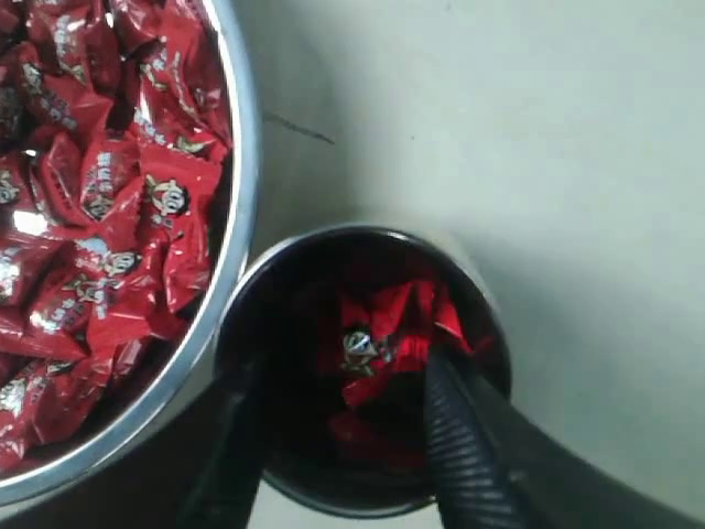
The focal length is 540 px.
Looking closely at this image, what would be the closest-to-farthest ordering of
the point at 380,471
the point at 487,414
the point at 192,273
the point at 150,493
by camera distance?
1. the point at 150,493
2. the point at 487,414
3. the point at 380,471
4. the point at 192,273

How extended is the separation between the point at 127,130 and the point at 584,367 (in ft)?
0.587

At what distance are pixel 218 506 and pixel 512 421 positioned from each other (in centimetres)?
4.6

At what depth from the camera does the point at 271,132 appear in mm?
196

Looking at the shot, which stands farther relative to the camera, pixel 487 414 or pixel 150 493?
pixel 487 414

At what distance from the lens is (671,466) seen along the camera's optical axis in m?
0.189

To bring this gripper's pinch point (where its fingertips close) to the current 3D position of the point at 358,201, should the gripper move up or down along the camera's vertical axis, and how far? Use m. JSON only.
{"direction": "up", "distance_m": 0.046}

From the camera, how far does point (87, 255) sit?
191mm

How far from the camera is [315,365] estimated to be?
0.448 feet

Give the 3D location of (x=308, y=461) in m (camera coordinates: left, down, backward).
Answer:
(0.010, 0.051, -0.127)

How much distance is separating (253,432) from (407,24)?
0.480 ft

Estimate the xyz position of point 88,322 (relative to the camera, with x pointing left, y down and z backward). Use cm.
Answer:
(9.0, 2.8, -18.8)

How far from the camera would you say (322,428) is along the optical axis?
0.133 m

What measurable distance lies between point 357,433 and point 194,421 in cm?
5.8

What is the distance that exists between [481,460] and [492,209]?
0.403 feet

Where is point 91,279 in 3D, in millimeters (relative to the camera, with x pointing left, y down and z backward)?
(90, 13, -191)

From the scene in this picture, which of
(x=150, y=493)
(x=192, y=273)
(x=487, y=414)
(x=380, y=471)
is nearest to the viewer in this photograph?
(x=150, y=493)

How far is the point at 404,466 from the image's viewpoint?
12.6 centimetres

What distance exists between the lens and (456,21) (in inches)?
7.38

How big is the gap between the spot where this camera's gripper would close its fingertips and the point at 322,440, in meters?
0.020

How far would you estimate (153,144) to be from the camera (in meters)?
0.180

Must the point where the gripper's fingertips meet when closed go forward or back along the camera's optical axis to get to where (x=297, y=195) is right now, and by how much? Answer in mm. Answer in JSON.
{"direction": "forward", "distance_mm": 76}

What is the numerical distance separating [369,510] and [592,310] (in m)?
0.110

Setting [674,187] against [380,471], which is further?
[674,187]

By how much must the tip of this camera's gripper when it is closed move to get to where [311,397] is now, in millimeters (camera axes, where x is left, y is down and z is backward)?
(9, 7, -16)

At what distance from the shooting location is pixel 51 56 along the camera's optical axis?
0.610ft

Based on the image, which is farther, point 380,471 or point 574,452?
point 574,452
